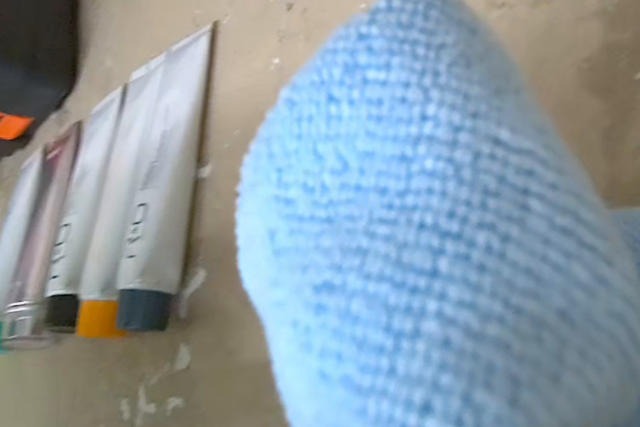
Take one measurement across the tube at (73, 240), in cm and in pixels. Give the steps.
Actual size ≈ 15.9 cm
Edge pixels: (55, 332), (102, 100)
Size in the image = sqrt((102 - 55)^2 + (332 - 100)^2) = 237 px
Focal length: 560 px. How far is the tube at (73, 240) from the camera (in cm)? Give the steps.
Depth = focal length * actual size / size in the image = 560 * 15.9 / 237 = 37.6 cm
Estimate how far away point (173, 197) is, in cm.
31.8
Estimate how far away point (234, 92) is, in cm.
32.6
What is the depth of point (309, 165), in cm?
7.1
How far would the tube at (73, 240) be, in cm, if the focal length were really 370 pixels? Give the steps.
Depth = focal length * actual size / size in the image = 370 * 15.9 / 237 = 24.8 cm
